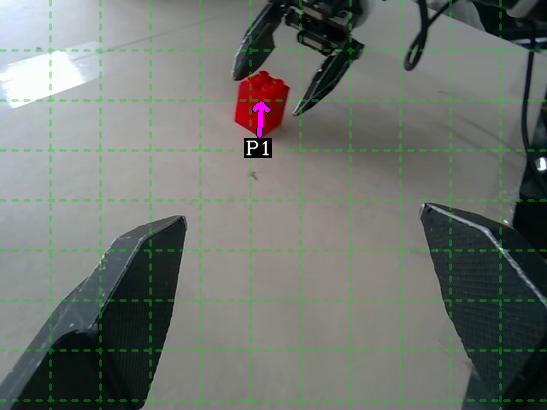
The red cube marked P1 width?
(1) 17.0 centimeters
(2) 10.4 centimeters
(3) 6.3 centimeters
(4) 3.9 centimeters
4
